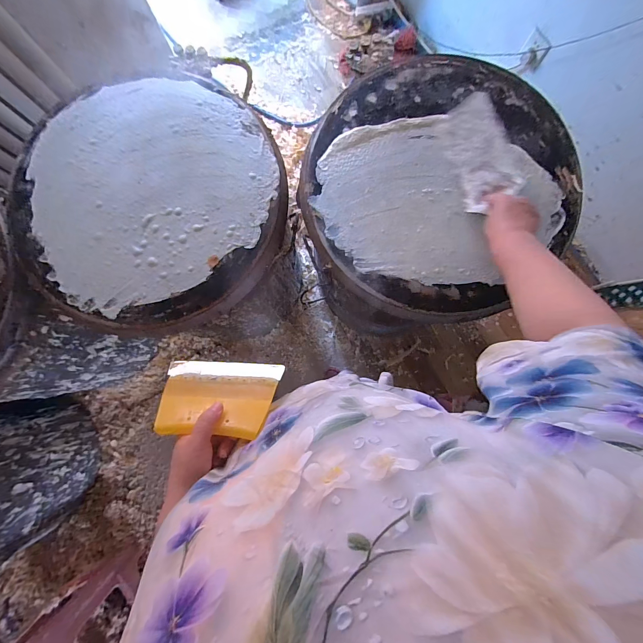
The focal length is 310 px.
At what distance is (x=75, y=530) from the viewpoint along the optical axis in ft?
4.069

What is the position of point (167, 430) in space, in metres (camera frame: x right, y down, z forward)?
(-0.192, 0.136, 0.387)

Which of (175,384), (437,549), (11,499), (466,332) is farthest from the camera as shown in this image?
(466,332)

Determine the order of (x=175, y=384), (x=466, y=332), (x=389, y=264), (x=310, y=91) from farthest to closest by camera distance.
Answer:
(x=310, y=91) → (x=466, y=332) → (x=389, y=264) → (x=175, y=384)

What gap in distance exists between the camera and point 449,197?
0.633 m

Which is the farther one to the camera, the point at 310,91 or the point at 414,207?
the point at 310,91

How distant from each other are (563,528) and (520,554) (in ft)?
0.075

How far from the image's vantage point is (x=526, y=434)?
200mm

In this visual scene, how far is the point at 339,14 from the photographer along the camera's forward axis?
142.9 centimetres

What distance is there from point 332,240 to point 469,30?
1.275 meters

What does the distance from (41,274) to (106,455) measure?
0.990m

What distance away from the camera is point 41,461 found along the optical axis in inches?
40.91

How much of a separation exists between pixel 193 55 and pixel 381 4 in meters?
1.111

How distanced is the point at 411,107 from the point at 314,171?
9.92 inches

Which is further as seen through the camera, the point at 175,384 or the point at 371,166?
the point at 371,166

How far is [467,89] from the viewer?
0.673 m

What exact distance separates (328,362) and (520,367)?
3.482 ft

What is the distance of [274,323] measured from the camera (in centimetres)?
132.7

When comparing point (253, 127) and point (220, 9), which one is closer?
point (253, 127)

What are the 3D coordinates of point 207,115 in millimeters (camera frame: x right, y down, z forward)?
(-244, -441, 664)

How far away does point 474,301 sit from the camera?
0.633 m

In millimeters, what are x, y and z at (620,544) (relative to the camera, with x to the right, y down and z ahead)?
(123, 91, 127)

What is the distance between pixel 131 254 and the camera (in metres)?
0.638
